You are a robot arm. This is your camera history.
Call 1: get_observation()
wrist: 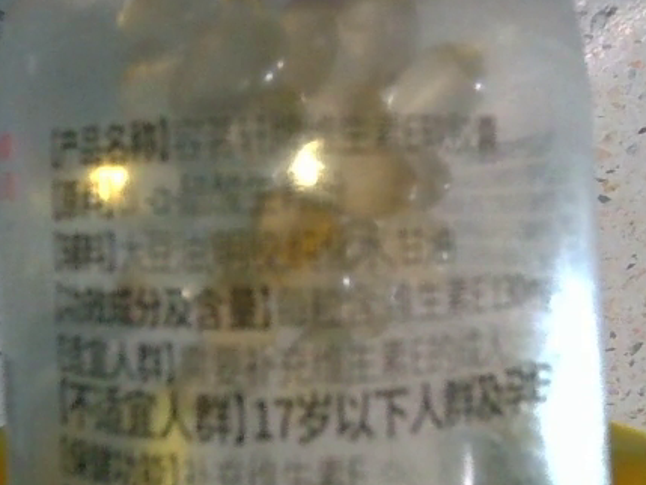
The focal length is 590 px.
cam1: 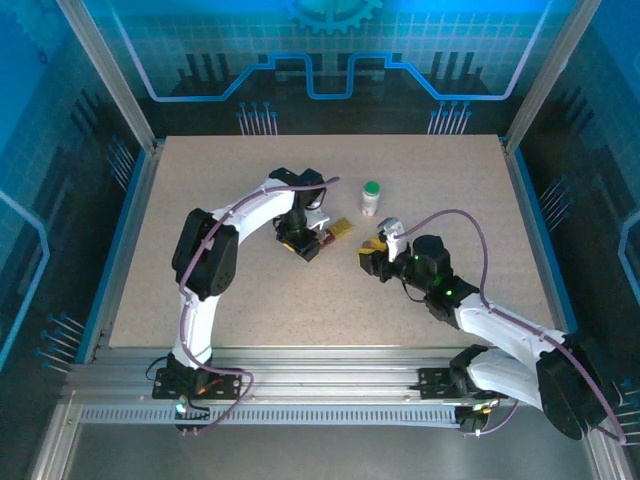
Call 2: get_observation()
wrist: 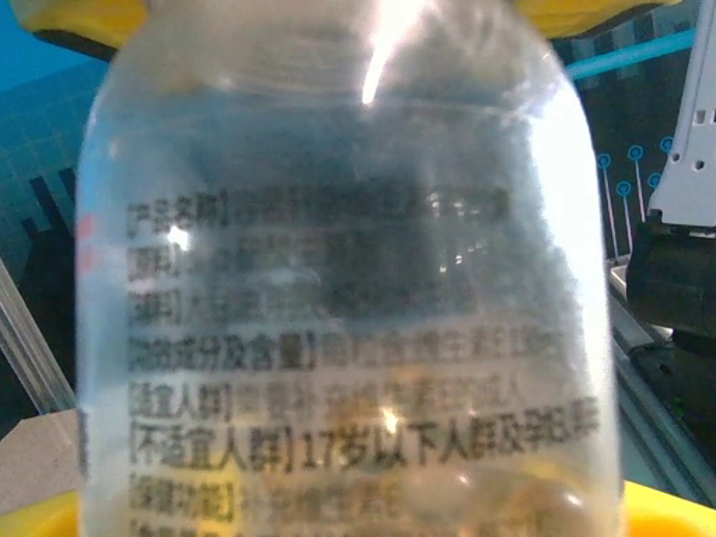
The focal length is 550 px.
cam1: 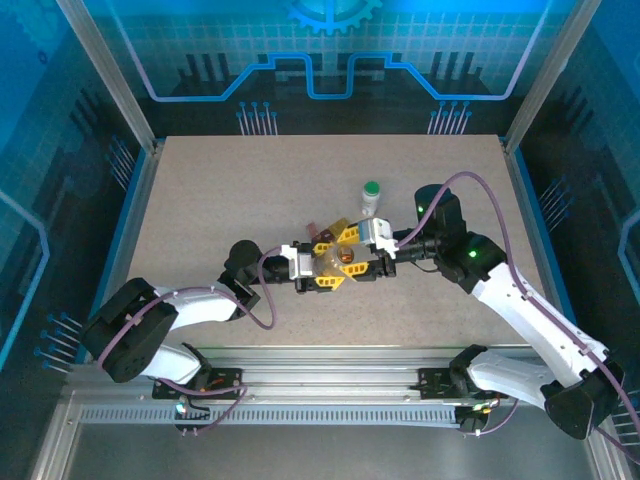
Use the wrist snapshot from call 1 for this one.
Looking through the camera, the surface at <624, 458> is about 2.8 in away.
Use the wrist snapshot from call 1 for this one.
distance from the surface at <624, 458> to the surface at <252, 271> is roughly 2.1 in
